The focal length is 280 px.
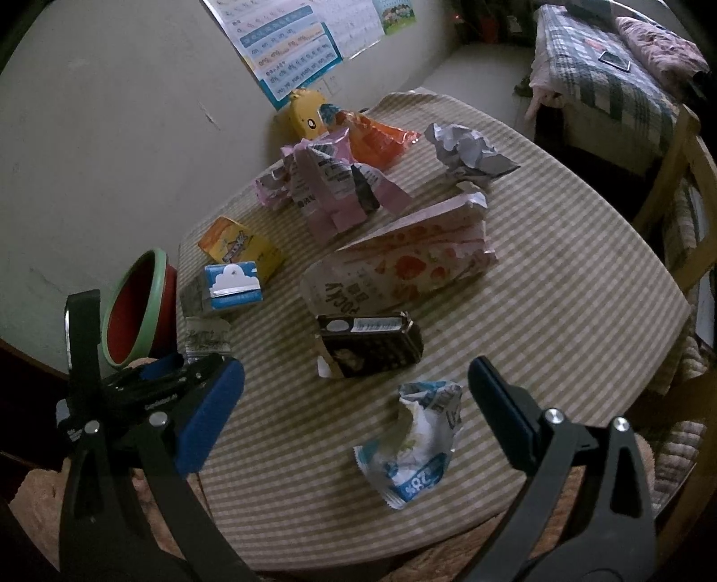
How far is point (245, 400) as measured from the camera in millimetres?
241

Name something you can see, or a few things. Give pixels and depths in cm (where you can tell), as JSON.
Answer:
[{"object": "blue carton", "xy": [233, 284], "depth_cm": 20.6}, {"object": "crumpled blue-white wrapper", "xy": [417, 443], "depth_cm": 14.9}, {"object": "bottle", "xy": [206, 334]}, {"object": "strawberry-print bag", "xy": [403, 264], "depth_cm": 21.0}, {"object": "yellow box", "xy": [242, 249], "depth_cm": 28.9}, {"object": "bed", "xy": [605, 63]}]

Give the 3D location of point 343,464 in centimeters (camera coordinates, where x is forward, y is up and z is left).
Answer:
(18.4, -14.5, 1.1)

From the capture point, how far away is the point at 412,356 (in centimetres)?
19.4

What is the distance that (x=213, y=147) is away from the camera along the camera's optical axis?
2.005 feet

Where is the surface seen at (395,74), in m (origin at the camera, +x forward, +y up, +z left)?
(1.069, 1.029, -0.186)

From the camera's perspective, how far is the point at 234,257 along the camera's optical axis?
0.288 m

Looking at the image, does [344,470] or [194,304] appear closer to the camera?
[344,470]

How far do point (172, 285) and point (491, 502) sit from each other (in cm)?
48.9

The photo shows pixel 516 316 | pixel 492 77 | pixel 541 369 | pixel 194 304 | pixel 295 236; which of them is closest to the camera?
pixel 541 369

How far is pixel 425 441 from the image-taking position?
150mm

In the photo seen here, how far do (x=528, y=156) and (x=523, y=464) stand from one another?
1.050 feet

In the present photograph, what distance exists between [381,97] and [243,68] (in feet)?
2.334

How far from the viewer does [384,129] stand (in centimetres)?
31.0

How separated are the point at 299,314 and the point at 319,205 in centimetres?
10.9

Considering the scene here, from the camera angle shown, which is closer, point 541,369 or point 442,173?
point 541,369

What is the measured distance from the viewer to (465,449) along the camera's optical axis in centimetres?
16.1

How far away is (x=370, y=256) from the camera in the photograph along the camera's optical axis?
0.215 m
